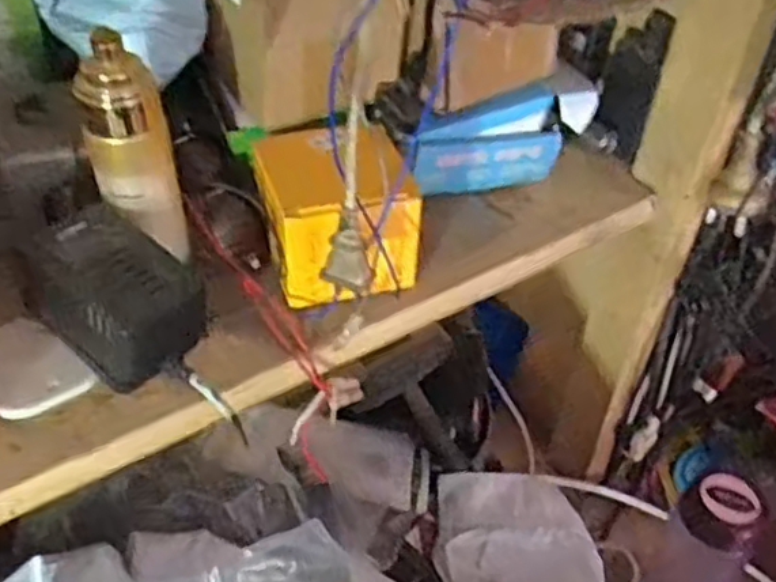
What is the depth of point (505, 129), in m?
0.546
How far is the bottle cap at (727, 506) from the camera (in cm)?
60.0
